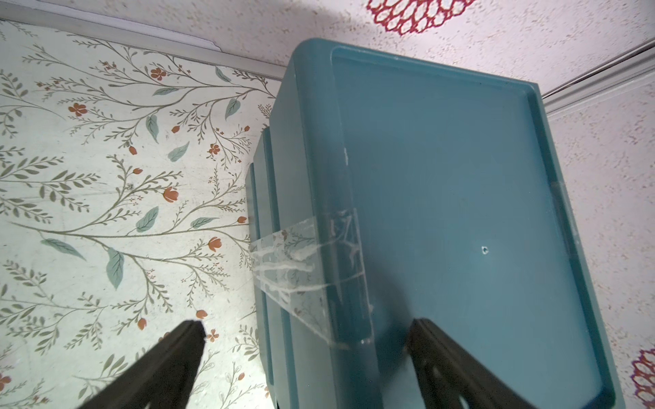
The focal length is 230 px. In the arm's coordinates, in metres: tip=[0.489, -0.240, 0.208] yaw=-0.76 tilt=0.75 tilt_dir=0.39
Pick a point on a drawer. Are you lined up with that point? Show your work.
Drawer: at (444, 177)
Going straight down, the gripper lands at: (311, 332)
Offset right in the image ≈ 0.067 m
Offset up in the image ≈ 0.065 m
Image right, in the arm's axes = (cos(yaw), sin(yaw)) = (cos(-0.76), sin(-0.76)) = (0.725, -0.689)
Image up, in the arm's axes = (-sin(yaw), cos(yaw)) = (0.689, 0.725)
Move = offset right × image right + offset up × image up = 0.067 × (0.725, -0.689) + 0.065 × (0.689, 0.725) = (0.093, 0.001) m
Target = tip + move = (0.489, -0.240) + (0.093, 0.001) = (0.582, -0.239) m
Distance to move = √(0.093² + 0.001²) = 0.093 m
Lined up (within 0.02 m)? 0.093 ≥ 0.02, so no
